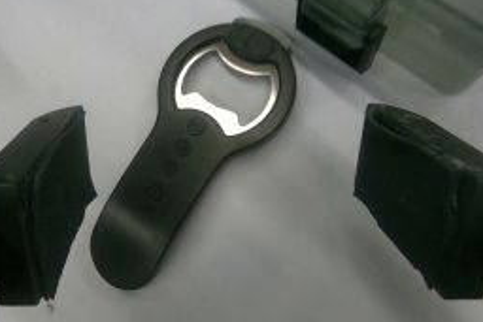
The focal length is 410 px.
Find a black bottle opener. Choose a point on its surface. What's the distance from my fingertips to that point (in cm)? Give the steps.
Where the fingertips would meet: at (226, 164), depth ≈ 11.2 cm
Black bottle opener: at (199, 136), depth ≈ 13.3 cm
Forward = object depth - fingertip depth = 13.3 - 11.2 = 2.1 cm
Right of the fingertips ≈ -0.7 cm
Down from the fingertips ≈ -0.8 cm
Total distance = sqrt(forward^2 + right^2 + down^2) = sqrt(2.1^2 + (-0.7)^2 + (-0.8)^2) = 2.4 cm
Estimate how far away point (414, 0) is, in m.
0.10
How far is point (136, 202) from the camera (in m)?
0.13
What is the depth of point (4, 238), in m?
0.07
